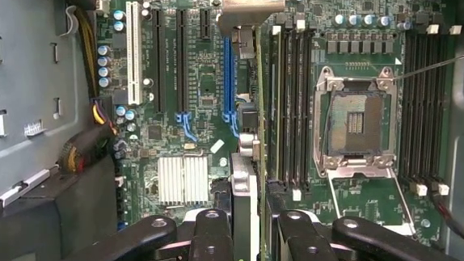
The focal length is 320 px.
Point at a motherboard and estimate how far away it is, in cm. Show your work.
Position in the image: (178, 85)
Endpoints: (100, 80), (448, 92)
Size in pixels = √((448 − 100)² + (92 − 80)²) = 348 px
Real size ≈ 31.4 cm
Depth = focal length × real size / size in pixels = 320 × 31.4 / 348 = 28.9 cm
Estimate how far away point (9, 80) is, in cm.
17.0
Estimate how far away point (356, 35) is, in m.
0.283
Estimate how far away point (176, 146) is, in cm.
28.6
